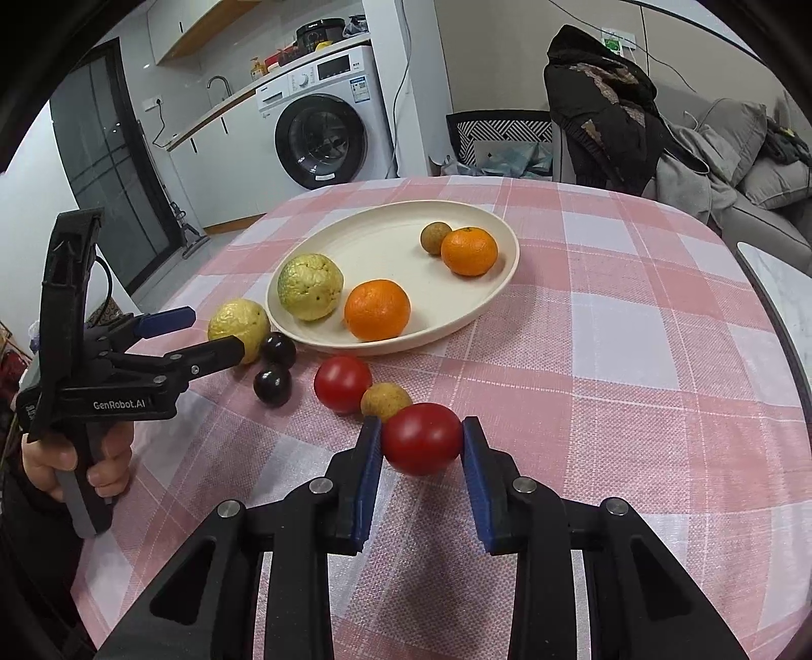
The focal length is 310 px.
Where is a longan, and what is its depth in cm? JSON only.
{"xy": [386, 401], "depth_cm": 14.1}
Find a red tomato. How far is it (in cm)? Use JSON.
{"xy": [421, 446], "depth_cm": 10.5}
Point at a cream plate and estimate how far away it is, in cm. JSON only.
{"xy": [386, 234], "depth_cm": 28.6}
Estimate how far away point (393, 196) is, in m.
0.38
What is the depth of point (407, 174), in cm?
114.4
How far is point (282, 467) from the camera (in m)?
0.15
